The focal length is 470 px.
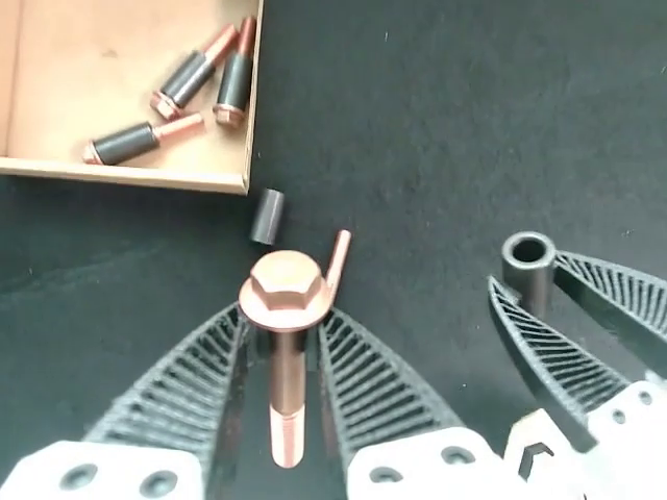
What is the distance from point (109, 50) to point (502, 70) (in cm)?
26.2

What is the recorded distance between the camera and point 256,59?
30.6 centimetres

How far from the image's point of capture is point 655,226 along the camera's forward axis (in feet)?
1.11

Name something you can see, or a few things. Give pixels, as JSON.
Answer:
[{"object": "copper bolt", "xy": [282, 411]}]

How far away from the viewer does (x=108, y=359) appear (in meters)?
0.29

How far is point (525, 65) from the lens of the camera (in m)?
0.34

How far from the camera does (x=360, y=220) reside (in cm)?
31.6

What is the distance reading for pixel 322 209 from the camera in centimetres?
31.4

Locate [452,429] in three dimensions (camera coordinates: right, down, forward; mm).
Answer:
(22, 31, 79)

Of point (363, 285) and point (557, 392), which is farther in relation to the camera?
point (363, 285)

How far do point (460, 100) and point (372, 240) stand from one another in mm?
116

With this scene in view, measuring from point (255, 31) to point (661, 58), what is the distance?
0.30m

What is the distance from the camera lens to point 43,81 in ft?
0.95

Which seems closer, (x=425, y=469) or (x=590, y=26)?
(x=425, y=469)

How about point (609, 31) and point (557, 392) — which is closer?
point (557, 392)

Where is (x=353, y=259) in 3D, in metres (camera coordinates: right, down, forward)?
(0.021, 0.012, 0.313)

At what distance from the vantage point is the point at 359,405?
8.7 centimetres

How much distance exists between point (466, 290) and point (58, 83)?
291 millimetres
